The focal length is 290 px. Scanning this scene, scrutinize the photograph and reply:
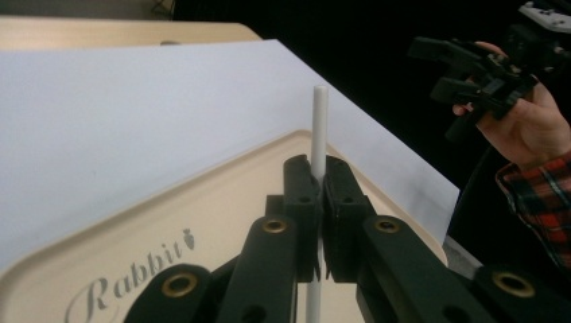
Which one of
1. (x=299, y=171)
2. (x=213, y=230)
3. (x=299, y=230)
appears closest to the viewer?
(x=299, y=230)

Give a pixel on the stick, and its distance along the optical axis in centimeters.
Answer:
[319, 132], 10.1 centimeters

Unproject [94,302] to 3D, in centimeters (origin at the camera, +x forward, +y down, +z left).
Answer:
(19.4, 9.4, 12.8)

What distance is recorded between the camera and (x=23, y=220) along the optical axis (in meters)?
0.211

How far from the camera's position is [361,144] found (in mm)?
497

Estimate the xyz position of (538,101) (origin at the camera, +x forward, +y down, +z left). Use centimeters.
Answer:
(31.2, -6.5, -27.2)

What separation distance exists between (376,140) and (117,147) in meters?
0.411

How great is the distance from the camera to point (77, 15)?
1.534 metres

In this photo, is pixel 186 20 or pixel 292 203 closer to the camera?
pixel 292 203

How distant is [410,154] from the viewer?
1.814ft

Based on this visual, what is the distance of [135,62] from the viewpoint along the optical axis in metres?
0.388

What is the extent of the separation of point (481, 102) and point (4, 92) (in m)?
0.460

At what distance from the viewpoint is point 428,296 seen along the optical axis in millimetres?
50

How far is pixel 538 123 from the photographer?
0.306 meters

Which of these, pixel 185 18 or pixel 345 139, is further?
pixel 185 18

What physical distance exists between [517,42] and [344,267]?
14.02 inches

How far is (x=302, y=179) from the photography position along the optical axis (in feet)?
0.309

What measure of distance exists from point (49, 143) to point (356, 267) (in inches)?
11.62
